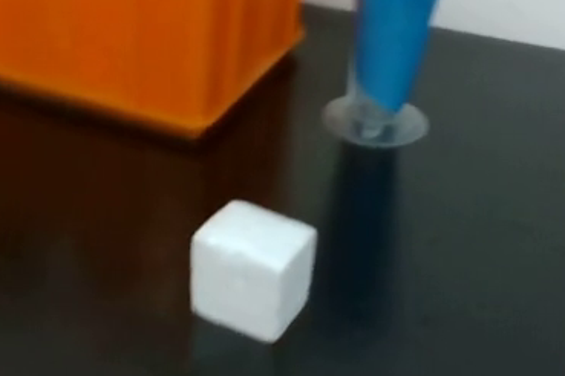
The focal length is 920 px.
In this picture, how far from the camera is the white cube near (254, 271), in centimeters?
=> Somewhere near 30.6 cm.
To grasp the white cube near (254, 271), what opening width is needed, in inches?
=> Roughly 1.8 in.
